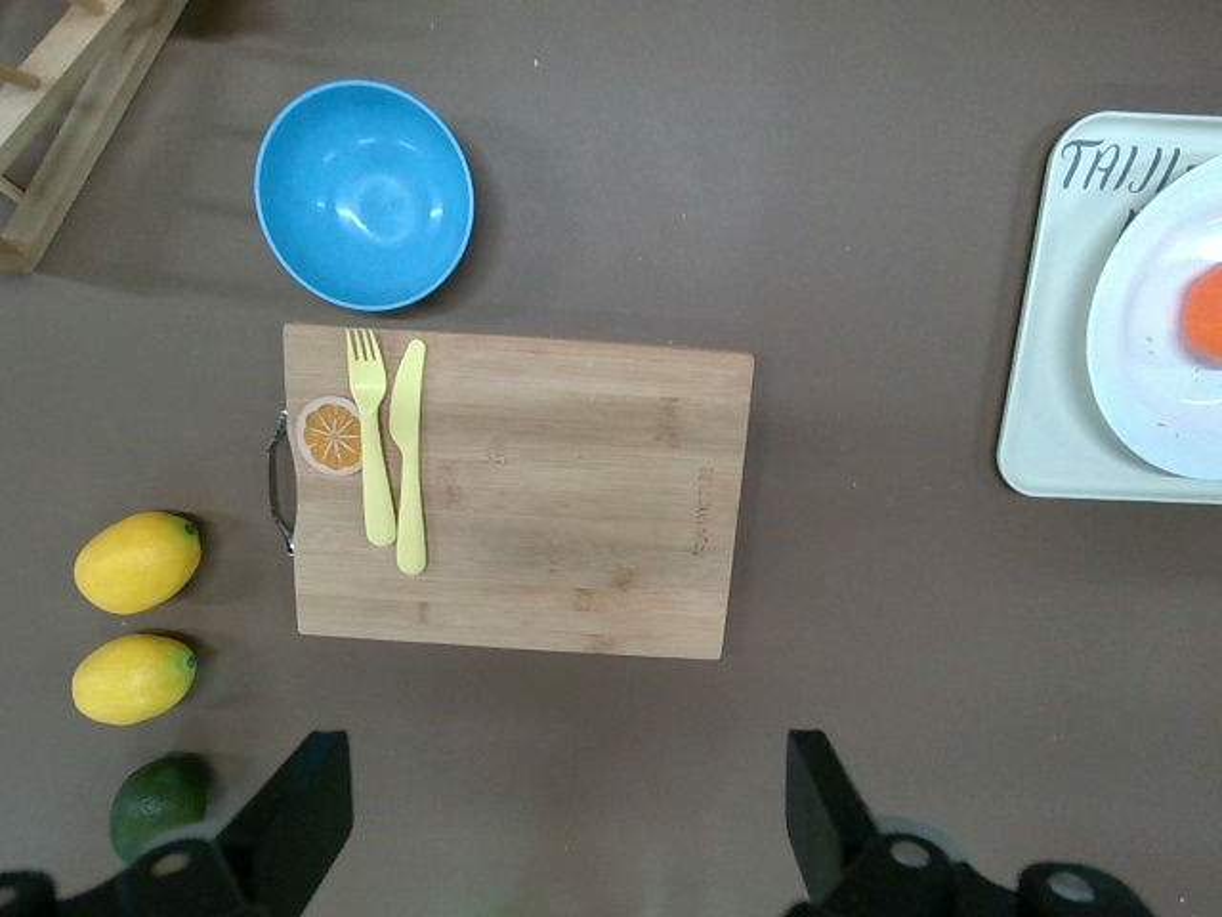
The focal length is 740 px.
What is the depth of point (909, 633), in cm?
58.2
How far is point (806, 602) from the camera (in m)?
0.58
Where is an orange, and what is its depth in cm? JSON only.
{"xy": [329, 421], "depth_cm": 52.1}
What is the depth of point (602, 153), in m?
0.49
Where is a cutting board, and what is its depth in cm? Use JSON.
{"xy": [583, 459], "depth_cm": 53.3}
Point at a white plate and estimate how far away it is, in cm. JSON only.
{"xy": [1156, 392], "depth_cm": 53.6}
